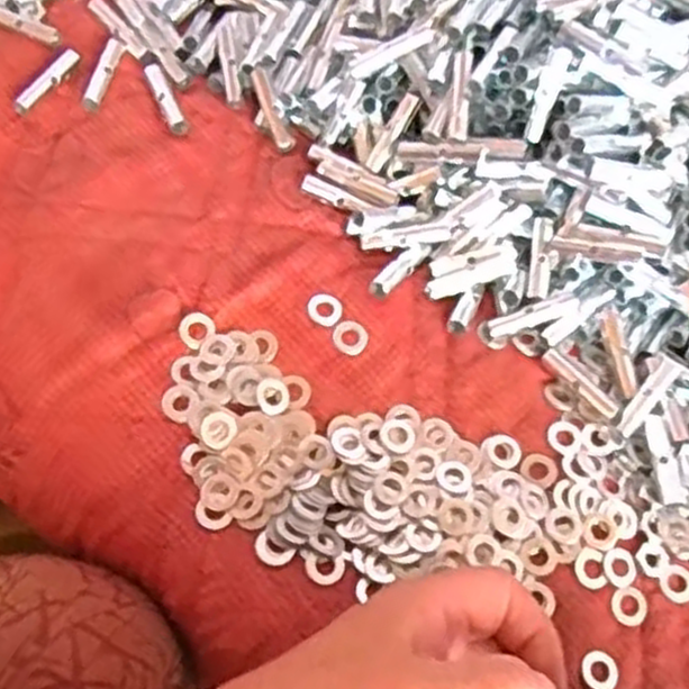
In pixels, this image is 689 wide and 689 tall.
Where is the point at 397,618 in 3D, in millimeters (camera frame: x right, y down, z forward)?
(18, 93, 293)

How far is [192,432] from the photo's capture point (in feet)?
1.22

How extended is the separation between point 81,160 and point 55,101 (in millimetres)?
37

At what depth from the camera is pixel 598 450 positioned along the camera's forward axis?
38.8 centimetres

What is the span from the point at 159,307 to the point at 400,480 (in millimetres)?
131

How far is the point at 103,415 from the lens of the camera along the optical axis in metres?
0.37

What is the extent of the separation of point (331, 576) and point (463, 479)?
0.07 m

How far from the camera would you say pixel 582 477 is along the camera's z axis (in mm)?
381

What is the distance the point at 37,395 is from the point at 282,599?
0.14 metres

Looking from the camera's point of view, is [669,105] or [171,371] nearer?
[171,371]

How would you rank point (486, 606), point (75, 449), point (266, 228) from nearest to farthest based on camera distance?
1. point (486, 606)
2. point (75, 449)
3. point (266, 228)

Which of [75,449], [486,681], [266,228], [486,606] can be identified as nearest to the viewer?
[486,681]

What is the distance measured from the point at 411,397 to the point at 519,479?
0.06m

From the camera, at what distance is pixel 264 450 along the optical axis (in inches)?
14.50

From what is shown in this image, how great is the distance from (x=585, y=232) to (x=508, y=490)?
13.0 cm

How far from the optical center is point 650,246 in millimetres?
405

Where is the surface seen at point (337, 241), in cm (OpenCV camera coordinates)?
(-0.3, -5.0, 41.9)

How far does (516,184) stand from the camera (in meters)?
0.42

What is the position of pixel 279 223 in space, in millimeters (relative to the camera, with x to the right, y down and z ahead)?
(-31, -59, 417)

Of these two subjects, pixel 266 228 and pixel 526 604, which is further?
pixel 266 228

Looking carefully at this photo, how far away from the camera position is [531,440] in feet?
1.27

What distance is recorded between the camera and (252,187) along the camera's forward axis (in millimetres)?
426

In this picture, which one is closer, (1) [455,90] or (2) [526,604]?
(2) [526,604]
